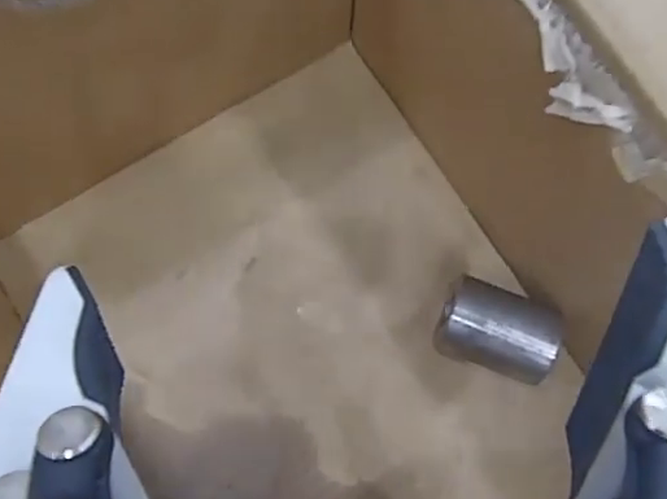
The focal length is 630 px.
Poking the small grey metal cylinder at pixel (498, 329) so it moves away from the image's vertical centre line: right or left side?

Left

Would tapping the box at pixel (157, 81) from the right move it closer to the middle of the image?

No

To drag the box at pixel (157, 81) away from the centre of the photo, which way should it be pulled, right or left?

Left

